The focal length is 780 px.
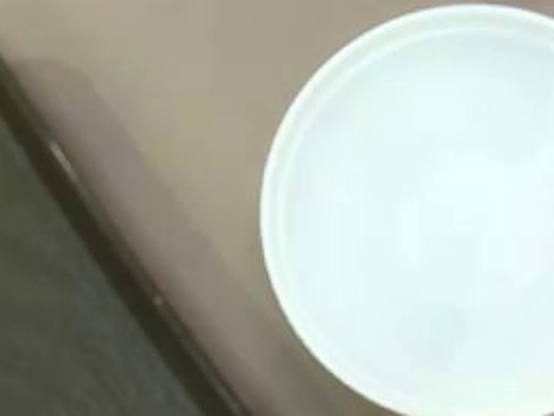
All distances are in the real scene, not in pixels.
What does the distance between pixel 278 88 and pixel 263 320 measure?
7.8 cm

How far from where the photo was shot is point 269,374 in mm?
241

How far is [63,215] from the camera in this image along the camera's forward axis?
253mm

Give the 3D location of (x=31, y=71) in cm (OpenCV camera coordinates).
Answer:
(-9.0, -4.9, 27.2)

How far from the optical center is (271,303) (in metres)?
0.24

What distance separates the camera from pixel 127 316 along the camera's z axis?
244 mm

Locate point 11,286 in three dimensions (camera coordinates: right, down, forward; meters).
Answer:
(-0.087, 0.026, 0.246)

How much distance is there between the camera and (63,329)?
24.3 cm

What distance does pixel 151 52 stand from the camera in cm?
26.9

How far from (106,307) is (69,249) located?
0.02 metres

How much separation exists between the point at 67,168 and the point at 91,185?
0.02 metres

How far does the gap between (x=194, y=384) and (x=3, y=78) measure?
4.66 inches

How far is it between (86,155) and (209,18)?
0.07 meters

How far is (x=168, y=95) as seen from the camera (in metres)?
0.27

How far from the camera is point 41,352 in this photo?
0.24 m

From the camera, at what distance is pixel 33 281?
0.809ft

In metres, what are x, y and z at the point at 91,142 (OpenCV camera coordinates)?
(-0.064, -0.022, 0.264)
